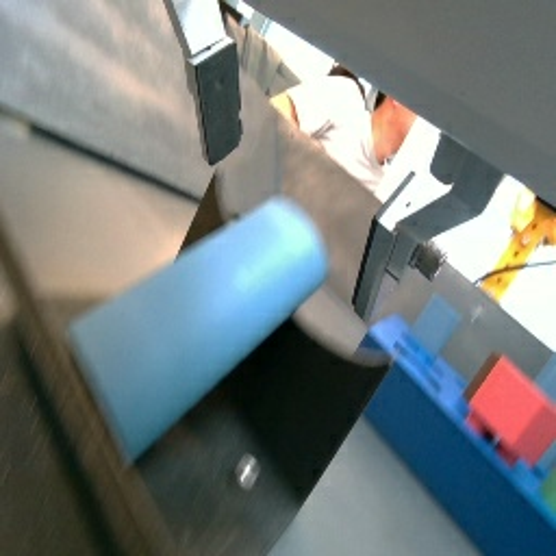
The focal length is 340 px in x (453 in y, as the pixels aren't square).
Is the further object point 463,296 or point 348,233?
point 348,233

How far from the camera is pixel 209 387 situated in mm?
124

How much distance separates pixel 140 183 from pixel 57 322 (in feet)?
0.749

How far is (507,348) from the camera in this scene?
49.0 centimetres

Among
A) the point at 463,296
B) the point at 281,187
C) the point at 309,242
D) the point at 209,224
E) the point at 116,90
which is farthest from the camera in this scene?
the point at 281,187

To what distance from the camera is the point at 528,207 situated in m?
0.533

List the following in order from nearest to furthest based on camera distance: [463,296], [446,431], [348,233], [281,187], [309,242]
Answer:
[309,242] → [446,431] → [463,296] → [348,233] → [281,187]

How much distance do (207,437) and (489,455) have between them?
9.07 inches

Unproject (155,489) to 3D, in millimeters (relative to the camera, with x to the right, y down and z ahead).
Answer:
(-40, 55, 117)

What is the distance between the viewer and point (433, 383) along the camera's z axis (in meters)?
0.324

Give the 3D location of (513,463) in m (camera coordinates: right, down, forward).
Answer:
(0.197, 0.114, 0.274)

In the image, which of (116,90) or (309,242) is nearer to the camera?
(309,242)

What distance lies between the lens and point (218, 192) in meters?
0.189

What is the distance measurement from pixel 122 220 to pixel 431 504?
0.294 meters

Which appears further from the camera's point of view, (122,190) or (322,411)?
(122,190)

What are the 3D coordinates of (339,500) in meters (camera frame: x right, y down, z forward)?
(0.039, 0.096, 0.194)

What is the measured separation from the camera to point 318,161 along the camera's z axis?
64.3 cm

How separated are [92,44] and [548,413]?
46.2cm

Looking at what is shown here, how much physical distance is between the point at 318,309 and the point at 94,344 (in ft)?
1.212

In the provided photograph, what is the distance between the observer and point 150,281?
124 mm

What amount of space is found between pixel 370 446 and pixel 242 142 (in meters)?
0.409

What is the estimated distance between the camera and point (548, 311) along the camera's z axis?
91.6 cm

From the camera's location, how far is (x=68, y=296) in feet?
0.517
